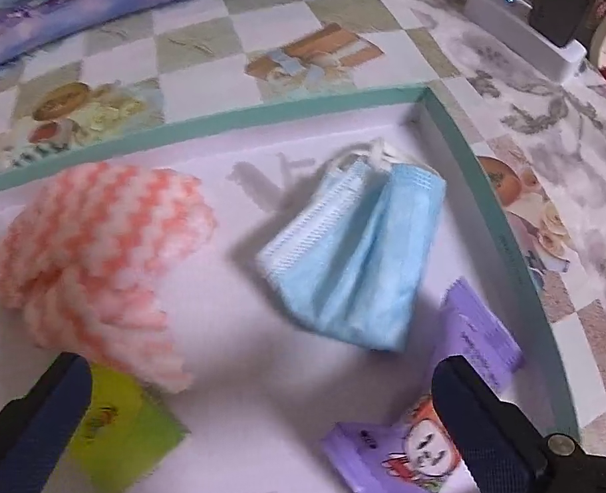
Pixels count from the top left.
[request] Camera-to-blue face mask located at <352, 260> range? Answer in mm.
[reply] 181 mm
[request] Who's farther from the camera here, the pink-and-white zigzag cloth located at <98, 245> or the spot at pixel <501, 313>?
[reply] the spot at pixel <501, 313>
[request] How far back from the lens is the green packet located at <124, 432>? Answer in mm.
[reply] 144 mm
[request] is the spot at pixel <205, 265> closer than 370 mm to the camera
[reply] yes
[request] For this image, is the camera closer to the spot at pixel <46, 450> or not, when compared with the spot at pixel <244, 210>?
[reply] yes
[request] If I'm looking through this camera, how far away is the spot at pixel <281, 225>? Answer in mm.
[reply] 215 mm
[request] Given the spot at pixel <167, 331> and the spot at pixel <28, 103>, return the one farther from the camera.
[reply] the spot at pixel <28, 103>
